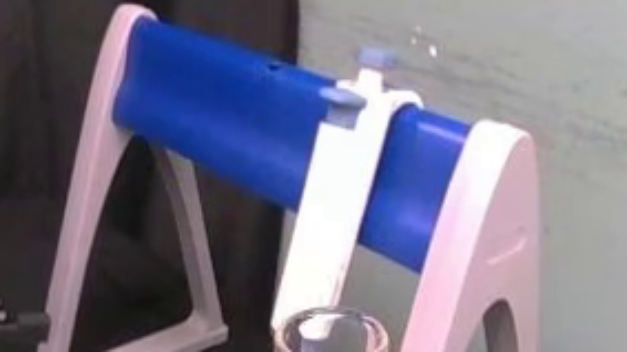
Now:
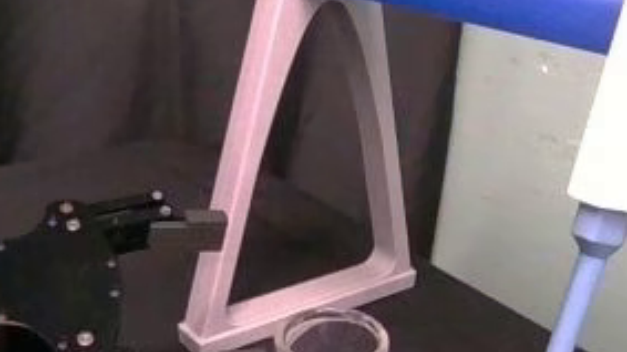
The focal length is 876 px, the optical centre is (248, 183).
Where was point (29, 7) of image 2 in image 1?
out of view
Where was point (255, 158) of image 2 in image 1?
[84, 254]
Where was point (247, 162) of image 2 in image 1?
[76, 258]
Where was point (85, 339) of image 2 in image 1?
out of view
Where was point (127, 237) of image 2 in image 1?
out of view
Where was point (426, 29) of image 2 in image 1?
hidden
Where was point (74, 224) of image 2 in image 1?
out of view
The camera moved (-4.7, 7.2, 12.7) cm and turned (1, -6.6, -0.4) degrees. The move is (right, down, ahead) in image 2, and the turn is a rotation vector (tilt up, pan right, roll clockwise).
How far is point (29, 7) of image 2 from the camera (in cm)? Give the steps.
Same point in image 1: out of view, so can't triangulate
Depth ≈ 75.8 cm
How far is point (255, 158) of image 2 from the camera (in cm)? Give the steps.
Same point in image 1: (84, 254)
Lens distortion: small
Without the rotation = (84, 254) rotated by (-1, 6.6, 0.4) degrees = (186, 267)
Disparity in y = 267 - 158 = 109 px
Pixels from centre = 267 - 183 = 84 px
Depth = (focal length · move down - pixels from centre · move ahead) / disparity = (876 · 7.2 - 84 · 12.7) / 109 = (6307.2 - 1066.8) / 109 = 5240.4 / 109 = 48.1 cm
